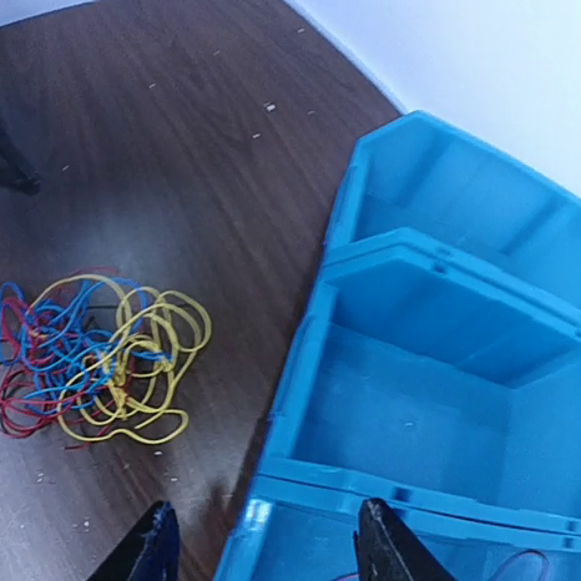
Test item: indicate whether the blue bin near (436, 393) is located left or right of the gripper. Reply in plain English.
To bring the tool in line with the blue bin near (436, 393), nudge it right.
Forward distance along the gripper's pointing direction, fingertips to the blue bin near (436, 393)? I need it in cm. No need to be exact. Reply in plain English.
The forward offset of the blue bin near (436, 393) from the gripper's fingertips along the gripper's axis is 21 centimetres.
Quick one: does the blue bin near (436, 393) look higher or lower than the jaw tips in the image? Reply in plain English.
The blue bin near (436, 393) is higher in the image.
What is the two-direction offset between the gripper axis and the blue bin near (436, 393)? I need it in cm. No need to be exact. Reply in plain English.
The sideways and vertical offset from the gripper's axis to the blue bin near (436, 393) is 15 centimetres right and 12 centimetres down.
